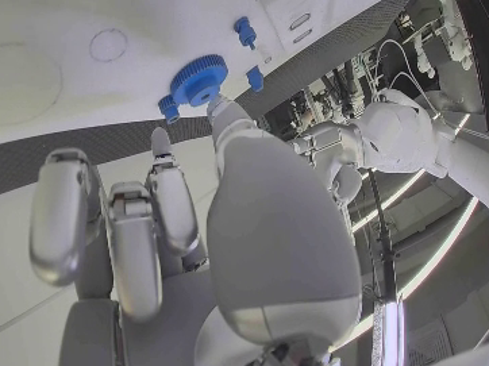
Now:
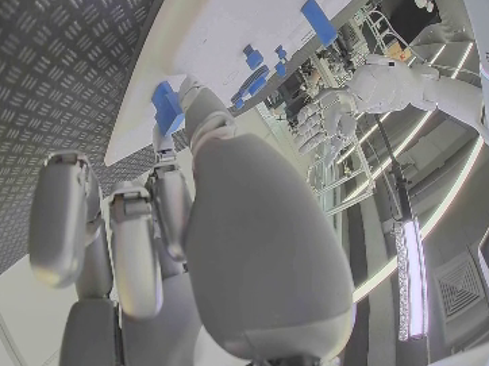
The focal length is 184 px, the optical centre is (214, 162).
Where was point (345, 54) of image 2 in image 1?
[344, 96]
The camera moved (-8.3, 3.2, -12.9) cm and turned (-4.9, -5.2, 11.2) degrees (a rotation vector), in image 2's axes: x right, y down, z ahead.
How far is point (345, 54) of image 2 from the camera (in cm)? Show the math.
Match in image 1: (344, 96)
Lens distortion: too large to triangulate
Depth ≈ 70.8 cm
